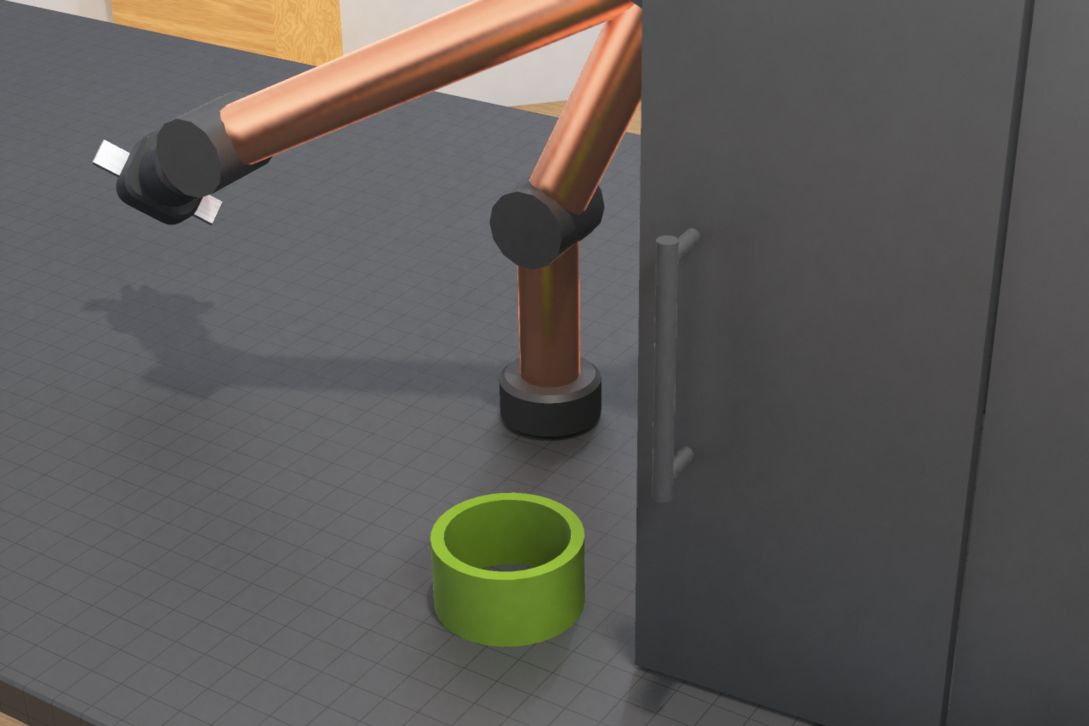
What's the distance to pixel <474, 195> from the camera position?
1.62 meters
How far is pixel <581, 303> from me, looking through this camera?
1.43 meters
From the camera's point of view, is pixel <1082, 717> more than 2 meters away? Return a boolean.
false
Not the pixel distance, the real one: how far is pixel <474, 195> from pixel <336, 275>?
0.20 meters
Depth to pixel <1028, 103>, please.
0.77 meters
